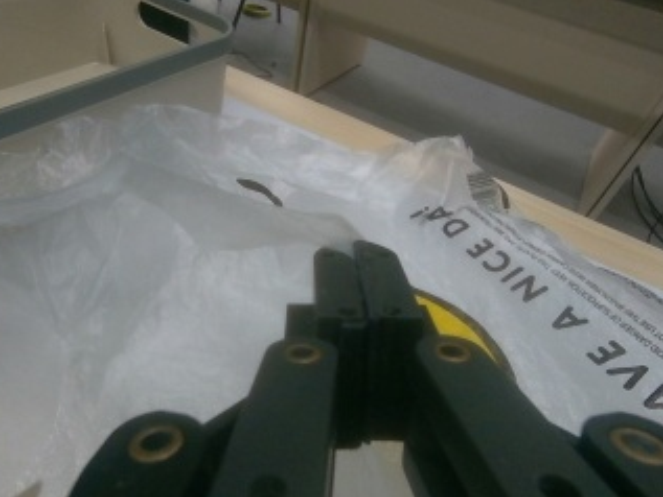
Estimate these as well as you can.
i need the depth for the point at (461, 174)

332mm

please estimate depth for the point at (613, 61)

1366mm

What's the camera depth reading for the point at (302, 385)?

63mm

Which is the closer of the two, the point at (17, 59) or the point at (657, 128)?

the point at (17, 59)

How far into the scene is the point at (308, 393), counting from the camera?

62mm

